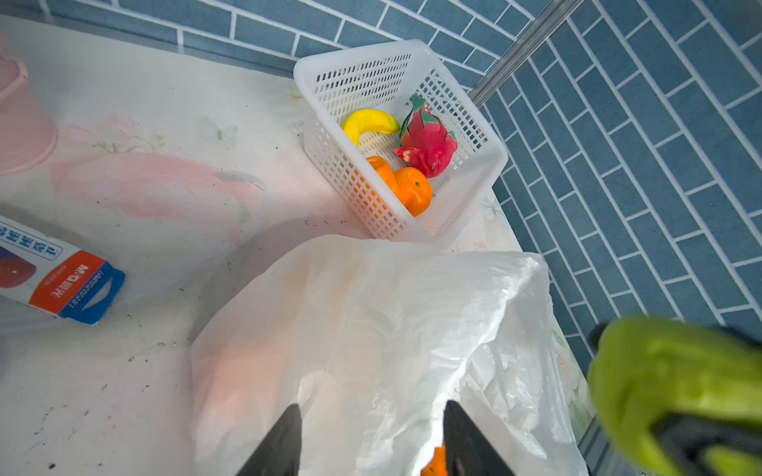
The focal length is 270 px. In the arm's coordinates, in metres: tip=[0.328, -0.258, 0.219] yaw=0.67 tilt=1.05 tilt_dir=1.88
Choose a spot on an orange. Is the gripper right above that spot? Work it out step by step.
Orange: pixel (416, 192)
Where the gripper would land: (257, 405)
Offset right in the image ≈ 0.165 m
Offset up in the image ≈ 0.263 m
Image right, in the arm's axes = (cos(yaw), sin(yaw)) = (cos(0.67), sin(0.67)) = (0.784, 0.621)
Image up, in the arm's axes = (-sin(yaw), cos(yaw)) = (-0.621, 0.784)
Move = offset right × image right + offset up × image up = 0.165 × (0.784, 0.621) + 0.263 × (-0.621, 0.784) = (-0.034, 0.309) m
Goal = tip + move = (0.328, -0.258) + (-0.034, 0.309) = (0.294, 0.051) m
Distance to move = √((-0.034)² + 0.309²) = 0.311 m
Lined up (within 0.02 m)? 0.311 ≥ 0.02, so no
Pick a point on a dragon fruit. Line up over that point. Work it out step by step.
Dragon fruit: pixel (430, 144)
Where the gripper would land: (257, 405)
Offset right in the image ≈ 0.179 m
Offset up in the image ≈ 0.344 m
Image right, in the arm's axes = (cos(yaw), sin(yaw)) = (cos(0.67), sin(0.67)) = (0.784, 0.621)
Image up, in the arm's axes = (-sin(yaw), cos(yaw)) = (-0.621, 0.784)
Move = offset right × image right + offset up × image up = 0.179 × (0.784, 0.621) + 0.344 × (-0.621, 0.784) = (-0.073, 0.381) m
Goal = tip + move = (0.328, -0.258) + (-0.073, 0.381) = (0.255, 0.123) m
Distance to move = √((-0.073)² + 0.381²) = 0.388 m
Already lined up (within 0.02 m)? 0.388 ≥ 0.02, so no
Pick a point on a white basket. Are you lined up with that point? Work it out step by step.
White basket: pixel (371, 76)
Where the gripper would land: (257, 405)
Offset right in the image ≈ 0.072 m
Offset up in the image ≈ 0.424 m
Image right, in the arm's axes = (cos(yaw), sin(yaw)) = (cos(0.67), sin(0.67)) = (0.784, 0.621)
Image up, in the arm's axes = (-sin(yaw), cos(yaw)) = (-0.621, 0.784)
Move = offset right × image right + offset up × image up = 0.072 × (0.784, 0.621) + 0.424 × (-0.621, 0.784) = (-0.207, 0.377) m
Goal = tip + move = (0.328, -0.258) + (-0.207, 0.377) = (0.121, 0.119) m
Distance to move = √((-0.207)² + 0.377²) = 0.430 m
Lined up (within 0.02 m)? 0.430 ≥ 0.02, so no
